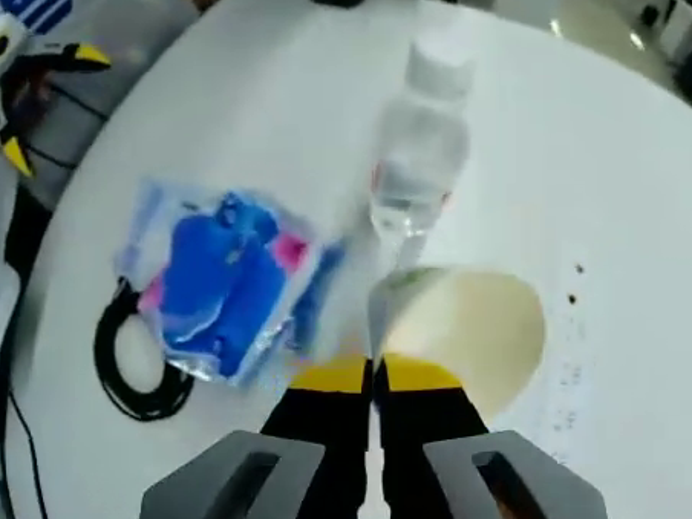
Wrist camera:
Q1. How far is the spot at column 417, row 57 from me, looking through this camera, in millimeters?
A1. 121

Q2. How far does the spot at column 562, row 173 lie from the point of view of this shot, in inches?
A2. 11.8

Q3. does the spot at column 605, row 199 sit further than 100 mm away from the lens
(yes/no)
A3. yes

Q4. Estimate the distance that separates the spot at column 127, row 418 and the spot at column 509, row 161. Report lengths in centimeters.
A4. 45.8

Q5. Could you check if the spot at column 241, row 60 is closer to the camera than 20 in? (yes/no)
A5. yes

